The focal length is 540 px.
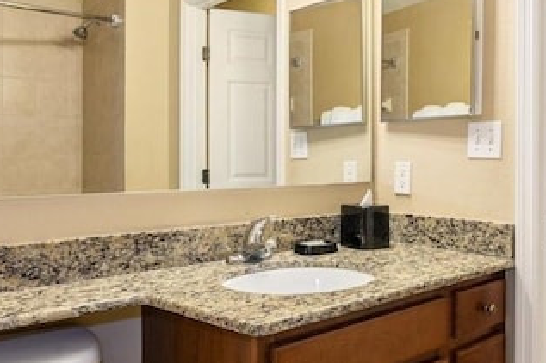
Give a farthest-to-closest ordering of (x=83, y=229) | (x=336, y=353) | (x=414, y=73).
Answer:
(x=414, y=73), (x=83, y=229), (x=336, y=353)

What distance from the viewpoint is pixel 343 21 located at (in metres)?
1.97

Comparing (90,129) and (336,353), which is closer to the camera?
(336,353)

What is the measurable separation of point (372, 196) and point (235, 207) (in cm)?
59

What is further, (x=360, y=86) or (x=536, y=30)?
(x=360, y=86)

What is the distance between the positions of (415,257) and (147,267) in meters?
0.77

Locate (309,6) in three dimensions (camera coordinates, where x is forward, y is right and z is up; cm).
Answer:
(190, 13, 62)

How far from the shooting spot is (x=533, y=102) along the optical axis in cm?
152

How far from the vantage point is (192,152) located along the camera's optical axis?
1.64m

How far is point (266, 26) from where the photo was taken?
1824 millimetres

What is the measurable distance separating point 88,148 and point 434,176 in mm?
1081

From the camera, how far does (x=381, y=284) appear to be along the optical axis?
1.28 meters

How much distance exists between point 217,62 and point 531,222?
106 cm

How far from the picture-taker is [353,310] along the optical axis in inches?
44.4

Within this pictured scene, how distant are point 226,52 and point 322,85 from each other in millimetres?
400

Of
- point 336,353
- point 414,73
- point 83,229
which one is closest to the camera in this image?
point 336,353

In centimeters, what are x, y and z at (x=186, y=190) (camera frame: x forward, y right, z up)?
(161, -24, -2)

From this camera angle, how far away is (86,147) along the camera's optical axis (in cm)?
144

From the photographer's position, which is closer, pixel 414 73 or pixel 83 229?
pixel 83 229

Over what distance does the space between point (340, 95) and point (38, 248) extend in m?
1.14

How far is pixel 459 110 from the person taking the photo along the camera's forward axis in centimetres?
167

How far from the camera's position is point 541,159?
154cm

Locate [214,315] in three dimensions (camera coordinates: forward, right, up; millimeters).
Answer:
(1066, -108, -256)
